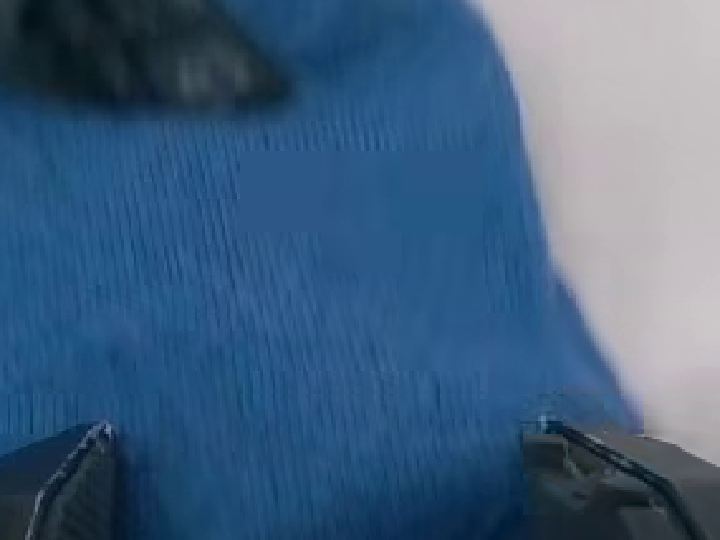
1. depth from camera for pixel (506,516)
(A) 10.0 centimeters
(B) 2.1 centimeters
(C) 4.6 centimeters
(A) 10.0 centimeters
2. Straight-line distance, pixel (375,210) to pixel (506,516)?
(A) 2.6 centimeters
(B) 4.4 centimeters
(B) 4.4 centimeters
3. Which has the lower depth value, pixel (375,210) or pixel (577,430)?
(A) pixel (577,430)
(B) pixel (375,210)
(A) pixel (577,430)
